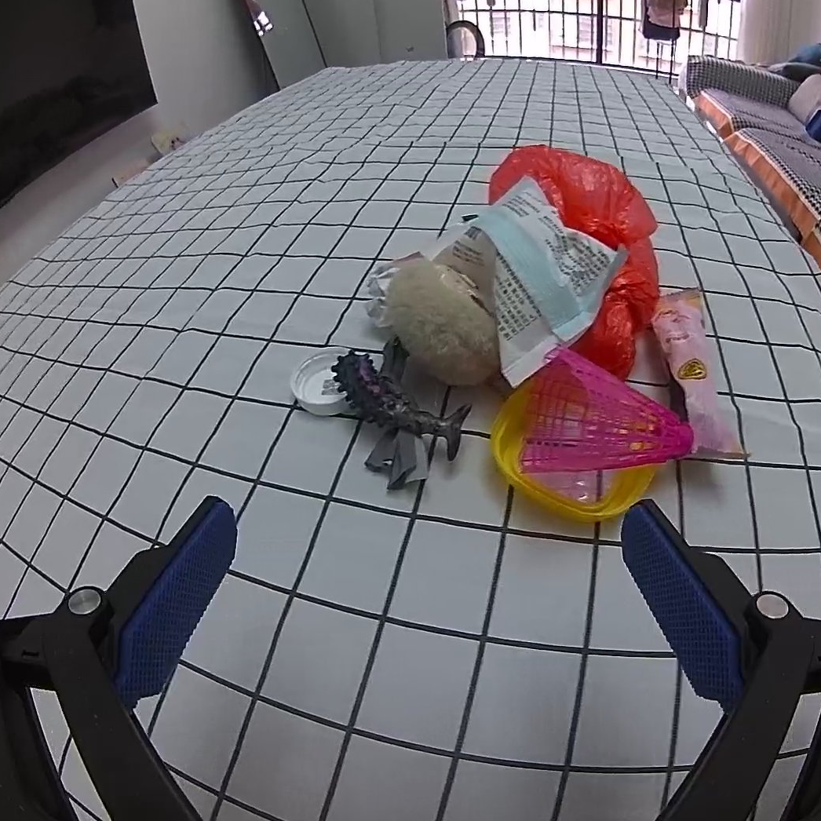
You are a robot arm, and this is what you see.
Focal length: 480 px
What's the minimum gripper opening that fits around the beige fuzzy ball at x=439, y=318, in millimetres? about 40 mm
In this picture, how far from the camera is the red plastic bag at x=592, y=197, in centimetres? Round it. about 24 cm
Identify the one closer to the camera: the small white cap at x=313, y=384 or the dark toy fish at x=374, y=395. the dark toy fish
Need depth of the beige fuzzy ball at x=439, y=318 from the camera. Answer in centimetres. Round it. about 20 cm
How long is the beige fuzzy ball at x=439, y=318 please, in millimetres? about 64 mm
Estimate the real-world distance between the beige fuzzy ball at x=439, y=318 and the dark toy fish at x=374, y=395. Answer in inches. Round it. about 2 in
